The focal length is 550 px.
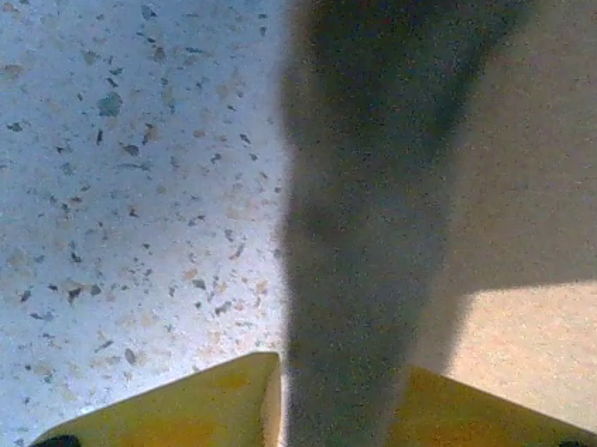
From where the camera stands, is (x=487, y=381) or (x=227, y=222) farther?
(x=487, y=381)

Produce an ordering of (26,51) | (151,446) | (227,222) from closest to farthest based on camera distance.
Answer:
(151,446)
(26,51)
(227,222)

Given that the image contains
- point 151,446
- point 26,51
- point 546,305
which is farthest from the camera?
point 546,305

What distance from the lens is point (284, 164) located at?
0.126 m

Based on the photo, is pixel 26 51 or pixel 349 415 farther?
pixel 349 415

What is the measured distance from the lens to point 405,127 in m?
0.128

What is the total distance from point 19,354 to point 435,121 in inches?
4.09

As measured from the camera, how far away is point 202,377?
81mm

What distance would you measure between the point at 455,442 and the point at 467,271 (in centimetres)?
7.2

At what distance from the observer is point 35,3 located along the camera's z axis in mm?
102

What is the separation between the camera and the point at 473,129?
131 mm

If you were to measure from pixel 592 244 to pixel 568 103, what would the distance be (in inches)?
1.51

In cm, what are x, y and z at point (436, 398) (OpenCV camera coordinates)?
(1.8, 2.3, 7.5)

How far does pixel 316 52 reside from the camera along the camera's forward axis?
12.1 cm

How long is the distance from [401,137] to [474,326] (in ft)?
0.175

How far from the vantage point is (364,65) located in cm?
12.3

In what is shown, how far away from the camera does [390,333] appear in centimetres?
13.9

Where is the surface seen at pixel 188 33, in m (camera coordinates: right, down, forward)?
(-0.023, -0.040, 0.112)

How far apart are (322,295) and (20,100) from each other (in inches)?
3.06

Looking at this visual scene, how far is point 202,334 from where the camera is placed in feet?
0.419

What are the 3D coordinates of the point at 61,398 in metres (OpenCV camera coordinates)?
(-0.050, 0.037, 0.119)

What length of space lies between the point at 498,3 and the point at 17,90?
10.7 cm

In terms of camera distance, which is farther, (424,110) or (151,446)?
(424,110)
